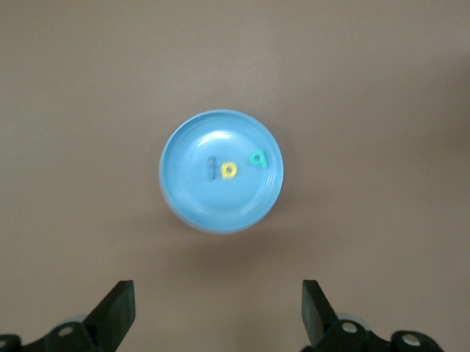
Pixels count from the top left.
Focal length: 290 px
side offset the blue plate at pixel <191, 198>: left: 3 inches
gripper advance to level with the blue plate at pixel <191, 198>: 13 inches
